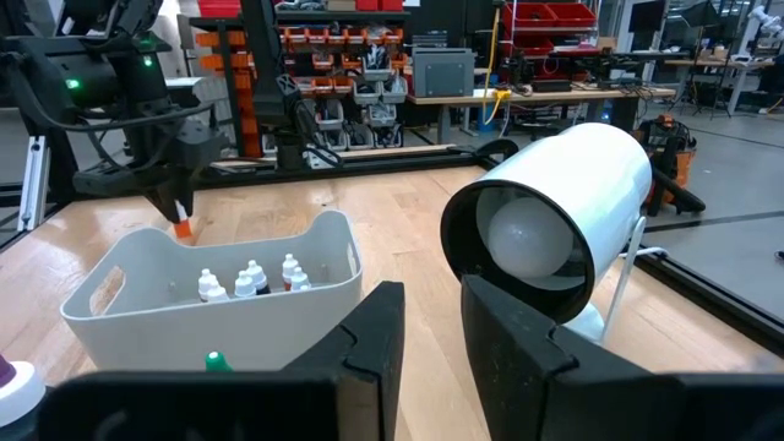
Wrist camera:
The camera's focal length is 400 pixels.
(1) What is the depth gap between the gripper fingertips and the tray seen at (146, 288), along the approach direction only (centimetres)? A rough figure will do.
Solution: 22 centimetres
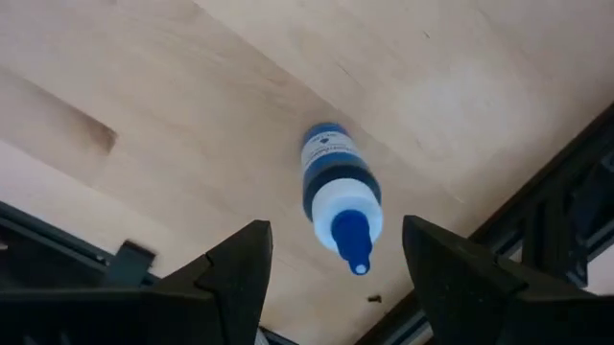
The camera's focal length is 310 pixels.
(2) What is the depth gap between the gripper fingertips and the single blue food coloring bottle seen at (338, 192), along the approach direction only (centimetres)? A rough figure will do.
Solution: 2 centimetres
